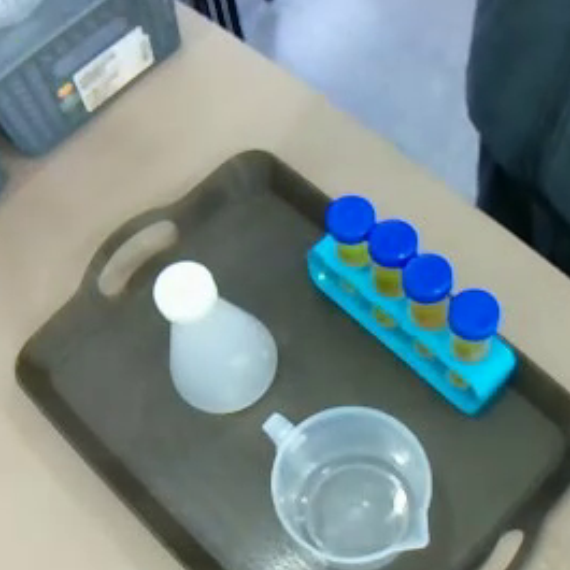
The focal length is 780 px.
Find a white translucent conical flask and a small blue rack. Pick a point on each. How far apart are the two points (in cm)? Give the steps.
White translucent conical flask: at (222, 353), depth: about 53.6 cm
Small blue rack: at (347, 285), depth: about 59.4 cm
Offset across the image: about 10.1 cm
Depth offset = 59.4 - 53.6 = 5.8 cm
Total distance = sqrt(offset across the image^2 + depth offset^2) = sqrt(10.1^2 + 5.8^2) = 11.6 cm
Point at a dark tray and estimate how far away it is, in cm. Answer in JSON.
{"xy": [183, 467], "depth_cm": 58.5}
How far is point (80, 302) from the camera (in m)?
0.616
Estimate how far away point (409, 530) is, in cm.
49.8
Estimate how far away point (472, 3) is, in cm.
189.4
